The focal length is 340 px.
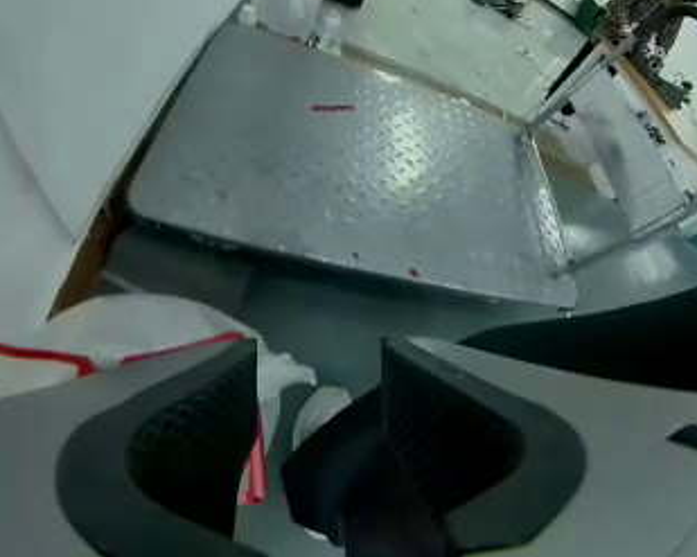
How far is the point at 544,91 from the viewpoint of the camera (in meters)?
2.482

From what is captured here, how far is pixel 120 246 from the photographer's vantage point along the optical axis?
23.42 inches

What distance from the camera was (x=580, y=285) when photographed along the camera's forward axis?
1162mm

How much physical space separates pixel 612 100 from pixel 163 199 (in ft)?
3.542

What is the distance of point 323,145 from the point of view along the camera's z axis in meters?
0.698

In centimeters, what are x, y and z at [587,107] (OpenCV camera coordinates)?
(67.9, -42.7, 75.3)

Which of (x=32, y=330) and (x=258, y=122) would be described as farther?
(x=258, y=122)

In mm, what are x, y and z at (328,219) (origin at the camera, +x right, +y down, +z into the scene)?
(-39, -112, 650)

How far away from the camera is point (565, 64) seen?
10.260ft

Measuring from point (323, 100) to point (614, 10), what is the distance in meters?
2.446

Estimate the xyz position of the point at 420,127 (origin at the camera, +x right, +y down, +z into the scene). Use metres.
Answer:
(0.203, -0.399, 0.842)

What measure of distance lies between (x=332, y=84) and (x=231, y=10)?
18.47 inches

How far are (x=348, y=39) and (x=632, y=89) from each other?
1.757 m

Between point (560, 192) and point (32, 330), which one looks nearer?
point (32, 330)

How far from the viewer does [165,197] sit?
0.533 m

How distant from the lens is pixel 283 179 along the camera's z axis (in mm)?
636

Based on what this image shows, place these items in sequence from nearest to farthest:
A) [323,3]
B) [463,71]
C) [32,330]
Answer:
[32,330] → [323,3] → [463,71]

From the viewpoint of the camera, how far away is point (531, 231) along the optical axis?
0.866 meters

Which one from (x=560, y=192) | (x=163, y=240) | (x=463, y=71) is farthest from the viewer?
(x=463, y=71)

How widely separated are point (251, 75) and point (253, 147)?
22.6 centimetres

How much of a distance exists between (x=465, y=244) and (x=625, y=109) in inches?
21.44

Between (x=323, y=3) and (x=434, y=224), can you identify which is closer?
(x=434, y=224)

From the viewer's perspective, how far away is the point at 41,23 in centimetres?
19.6
